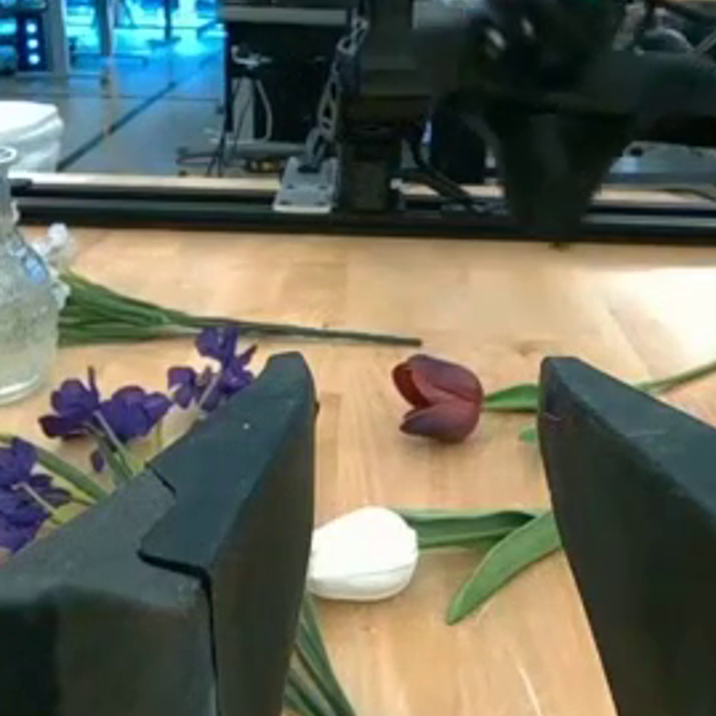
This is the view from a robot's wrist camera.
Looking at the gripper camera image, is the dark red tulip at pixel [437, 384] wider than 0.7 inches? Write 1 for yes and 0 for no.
1
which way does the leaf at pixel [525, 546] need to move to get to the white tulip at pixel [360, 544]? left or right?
Left
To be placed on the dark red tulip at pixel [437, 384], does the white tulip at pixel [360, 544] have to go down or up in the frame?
Up
